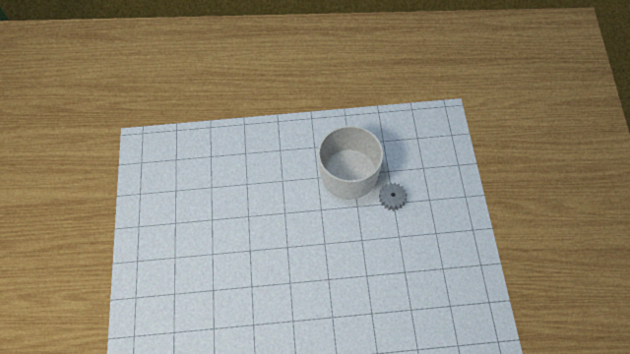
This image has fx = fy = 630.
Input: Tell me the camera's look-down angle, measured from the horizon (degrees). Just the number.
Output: 62
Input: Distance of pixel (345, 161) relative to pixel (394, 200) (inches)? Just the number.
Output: 3.3
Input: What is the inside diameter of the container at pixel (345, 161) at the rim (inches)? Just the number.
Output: 2.9
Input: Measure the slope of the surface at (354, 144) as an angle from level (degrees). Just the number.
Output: 85
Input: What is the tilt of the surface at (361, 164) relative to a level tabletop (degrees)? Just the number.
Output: 0
